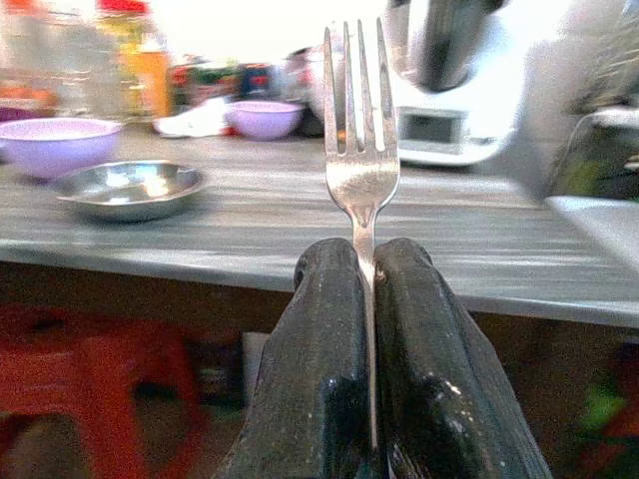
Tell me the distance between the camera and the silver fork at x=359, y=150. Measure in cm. 12.4 cm
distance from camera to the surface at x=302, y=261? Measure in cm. 9.3 cm
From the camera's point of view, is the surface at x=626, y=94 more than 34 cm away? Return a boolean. True
